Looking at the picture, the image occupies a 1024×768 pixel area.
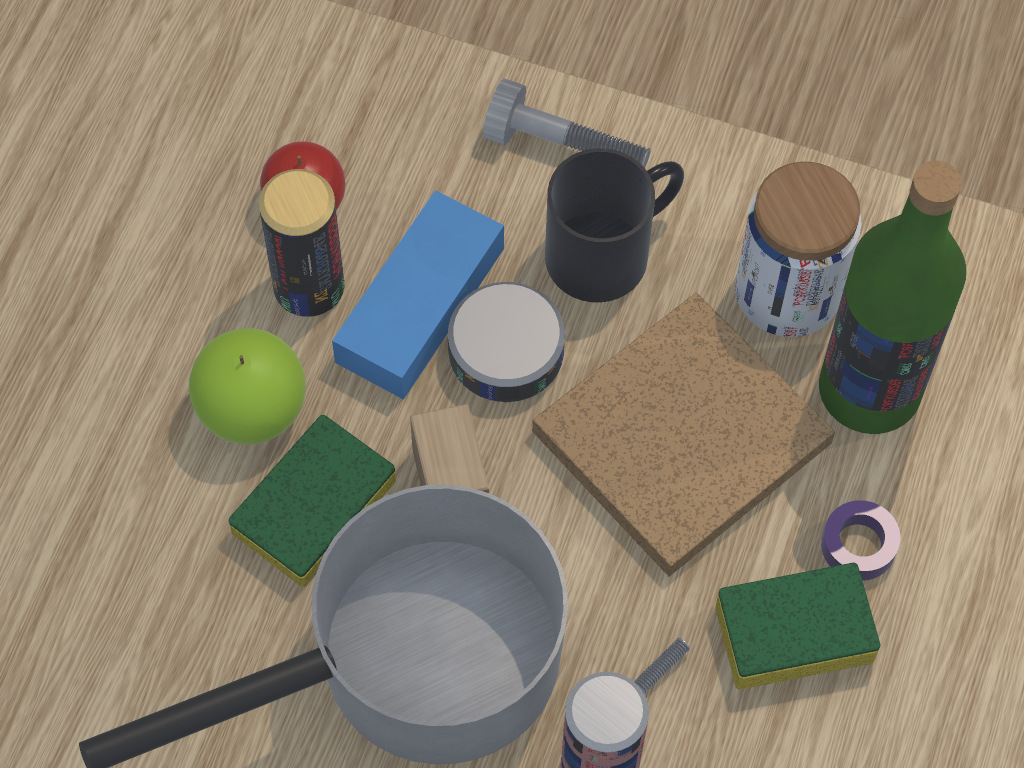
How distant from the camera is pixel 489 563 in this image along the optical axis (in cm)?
174.7

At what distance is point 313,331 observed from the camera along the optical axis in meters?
1.828

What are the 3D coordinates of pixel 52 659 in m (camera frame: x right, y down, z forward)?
(-0.319, 0.191, 1.718)

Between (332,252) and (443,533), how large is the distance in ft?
0.708

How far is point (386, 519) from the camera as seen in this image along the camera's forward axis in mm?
1695

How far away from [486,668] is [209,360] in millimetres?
291

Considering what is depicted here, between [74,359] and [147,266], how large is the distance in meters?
0.092

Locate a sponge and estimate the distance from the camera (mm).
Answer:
[311, 498], 1743 mm

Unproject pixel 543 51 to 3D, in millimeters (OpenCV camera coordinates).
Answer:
(34, -359, 2669)

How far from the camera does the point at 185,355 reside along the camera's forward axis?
1819 millimetres

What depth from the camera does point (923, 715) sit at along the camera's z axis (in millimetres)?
1705

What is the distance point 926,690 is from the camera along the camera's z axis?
171.3 cm

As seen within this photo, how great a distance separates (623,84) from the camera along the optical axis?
2.652 meters

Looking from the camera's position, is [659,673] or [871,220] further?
[871,220]

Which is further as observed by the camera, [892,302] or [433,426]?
[433,426]

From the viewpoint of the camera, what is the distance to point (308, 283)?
5.842ft

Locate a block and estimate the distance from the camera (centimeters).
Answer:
(418, 294), 180.0 centimeters

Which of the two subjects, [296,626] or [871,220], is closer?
[296,626]

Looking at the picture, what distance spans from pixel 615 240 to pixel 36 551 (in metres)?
0.466
